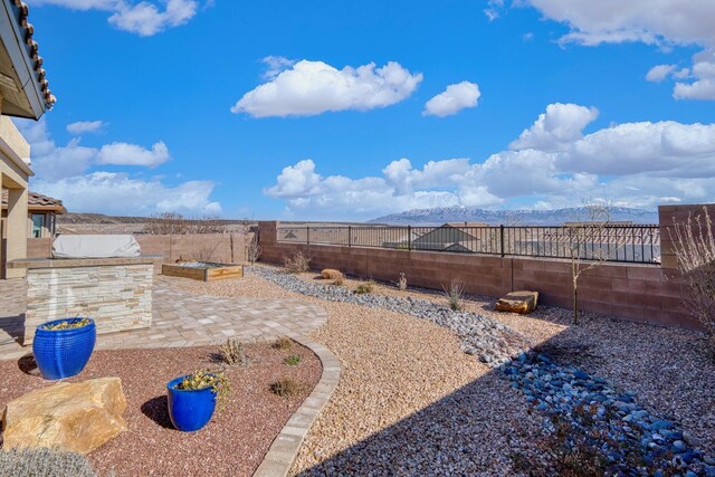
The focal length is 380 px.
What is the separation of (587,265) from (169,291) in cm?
991

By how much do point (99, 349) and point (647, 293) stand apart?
8.81 metres

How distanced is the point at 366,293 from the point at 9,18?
26.9 feet

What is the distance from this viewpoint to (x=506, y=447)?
3240 millimetres

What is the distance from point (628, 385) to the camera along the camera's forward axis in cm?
447

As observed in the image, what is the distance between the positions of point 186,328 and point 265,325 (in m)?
1.29

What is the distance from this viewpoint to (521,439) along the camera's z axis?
3359mm

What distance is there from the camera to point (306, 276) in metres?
13.3

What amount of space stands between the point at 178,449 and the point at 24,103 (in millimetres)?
5390

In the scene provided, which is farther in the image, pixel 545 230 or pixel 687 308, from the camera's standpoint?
pixel 545 230

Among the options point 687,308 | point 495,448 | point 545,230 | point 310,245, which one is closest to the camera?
point 495,448

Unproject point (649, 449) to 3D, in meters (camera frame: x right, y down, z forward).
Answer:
(2.52, 1.82, 3.27)

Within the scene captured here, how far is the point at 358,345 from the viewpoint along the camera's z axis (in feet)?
18.7

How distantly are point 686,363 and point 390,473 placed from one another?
4.55 meters

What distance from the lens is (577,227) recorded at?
24.9 feet

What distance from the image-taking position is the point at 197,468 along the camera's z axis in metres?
2.86

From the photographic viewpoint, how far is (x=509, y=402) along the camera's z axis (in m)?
4.02

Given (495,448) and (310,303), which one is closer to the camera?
(495,448)

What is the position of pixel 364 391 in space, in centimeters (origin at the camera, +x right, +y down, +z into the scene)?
(8, 169, 418)

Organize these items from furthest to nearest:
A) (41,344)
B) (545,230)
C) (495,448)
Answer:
(545,230) > (41,344) > (495,448)

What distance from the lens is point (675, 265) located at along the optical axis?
6.41 meters

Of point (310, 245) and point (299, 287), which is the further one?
point (310, 245)

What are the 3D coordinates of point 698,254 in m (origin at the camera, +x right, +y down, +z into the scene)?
(5.21, 0.24, 5.79)
